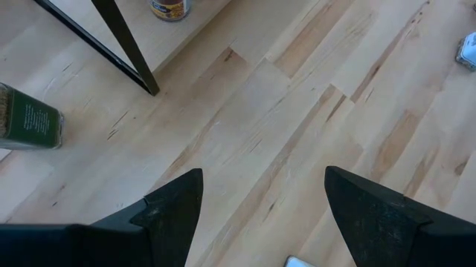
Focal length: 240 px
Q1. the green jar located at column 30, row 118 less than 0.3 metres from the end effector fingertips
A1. Yes.

